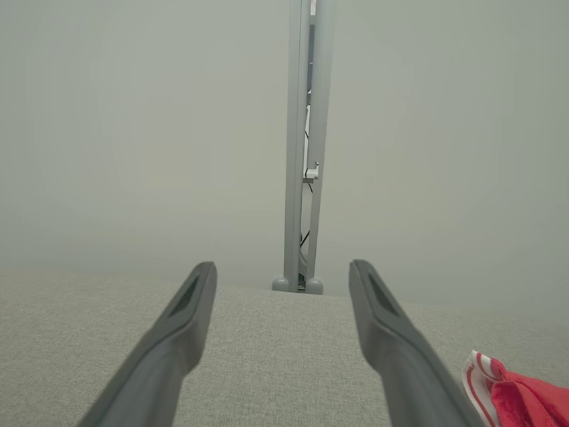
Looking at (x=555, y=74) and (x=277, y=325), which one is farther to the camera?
(x=555, y=74)

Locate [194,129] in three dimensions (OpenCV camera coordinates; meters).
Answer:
(-0.176, -0.161, 0.652)

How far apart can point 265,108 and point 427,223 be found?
0.387 metres

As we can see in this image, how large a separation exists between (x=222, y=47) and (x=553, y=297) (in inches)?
32.28

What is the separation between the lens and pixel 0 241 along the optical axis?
757 millimetres

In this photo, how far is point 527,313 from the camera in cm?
68.2

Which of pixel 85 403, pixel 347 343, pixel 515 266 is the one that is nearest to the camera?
pixel 85 403

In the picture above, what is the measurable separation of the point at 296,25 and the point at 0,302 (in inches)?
23.73

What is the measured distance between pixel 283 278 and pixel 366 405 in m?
0.483

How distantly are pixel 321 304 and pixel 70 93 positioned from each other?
628mm

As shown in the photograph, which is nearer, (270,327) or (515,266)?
(270,327)

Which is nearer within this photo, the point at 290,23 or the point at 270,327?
the point at 270,327

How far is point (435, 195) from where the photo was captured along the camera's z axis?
644 millimetres

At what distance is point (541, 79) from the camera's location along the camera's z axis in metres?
0.570

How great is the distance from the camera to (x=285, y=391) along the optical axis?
257 mm

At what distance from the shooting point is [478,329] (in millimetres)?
373

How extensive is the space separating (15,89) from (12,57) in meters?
0.059

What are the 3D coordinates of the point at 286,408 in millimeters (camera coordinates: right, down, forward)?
(2, 150, 241)

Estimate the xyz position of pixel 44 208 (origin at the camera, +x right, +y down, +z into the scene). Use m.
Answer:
(-0.537, -0.011, 0.723)

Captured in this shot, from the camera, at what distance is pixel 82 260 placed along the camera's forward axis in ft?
2.474

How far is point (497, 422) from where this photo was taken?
229mm

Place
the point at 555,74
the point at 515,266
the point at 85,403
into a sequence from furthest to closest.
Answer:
the point at 515,266
the point at 555,74
the point at 85,403

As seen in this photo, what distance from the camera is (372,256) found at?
2.264ft
